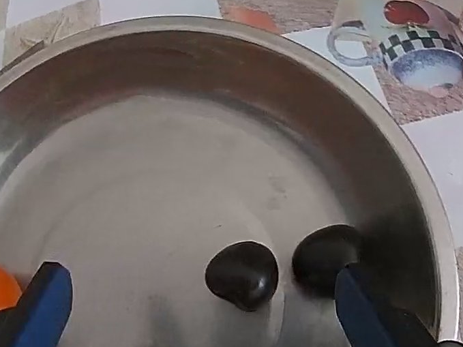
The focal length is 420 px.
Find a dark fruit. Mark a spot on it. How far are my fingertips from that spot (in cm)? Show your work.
Where the fingertips would meet: pixel (204, 273), depth ≈ 12.9 cm
Dark fruit: pixel (242, 275), depth ≈ 14.4 cm
Ahead = object depth - fingertip depth = 14.4 - 12.9 = 1.5 cm
Right of the fingertips ≈ 1.4 cm
Down from the fingertips ≈ 0.5 cm
Total distance = √(ahead² + right² + down²) = √(1.5² + 1.4² + 0.5²) = 2.1 cm
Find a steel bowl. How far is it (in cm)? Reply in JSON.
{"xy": [132, 149], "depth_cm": 19.2}
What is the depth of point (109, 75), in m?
0.19
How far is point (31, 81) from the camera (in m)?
0.18
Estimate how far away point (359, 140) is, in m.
0.15
